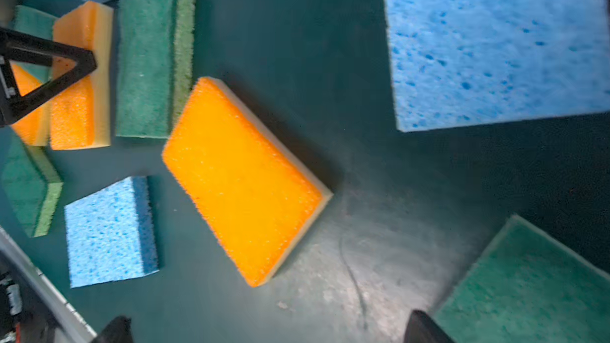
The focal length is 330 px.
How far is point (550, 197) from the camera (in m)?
0.14
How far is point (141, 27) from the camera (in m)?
0.27
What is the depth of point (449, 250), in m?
0.16
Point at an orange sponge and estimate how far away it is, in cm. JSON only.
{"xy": [260, 198], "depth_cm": 19.9}
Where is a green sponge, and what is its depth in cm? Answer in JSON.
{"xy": [157, 8], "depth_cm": 25.7}
